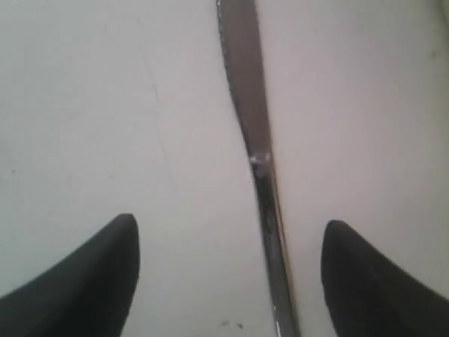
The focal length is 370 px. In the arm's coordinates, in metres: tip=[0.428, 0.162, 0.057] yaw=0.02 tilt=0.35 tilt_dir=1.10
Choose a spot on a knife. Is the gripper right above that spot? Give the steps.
Knife: at (236, 14)
Where the gripper would land: (216, 224)
Gap right in the picture ≈ 0.009 m
Gap up in the picture ≈ 0.100 m
Picture right, in the arm's axes = (cos(yaw), sin(yaw)) = (cos(0.02), sin(0.02)) = (1.000, 0.020)
Picture up, in the arm's axes = (-sin(yaw), cos(yaw)) = (-0.020, 1.000)
Move = gap right · picture right + gap up · picture up = 0.009 · (1.000, 0.020) + 0.100 · (-0.020, 1.000) = (0.007, 0.100) m
New position = tip + move = (0.428, 0.162) + (0.007, 0.100) = (0.435, 0.262) m
Length of the move = √(0.007² + 0.100²) = 0.100 m
Lined up (within 0.02 m)? 0.100 ≥ 0.02, so no
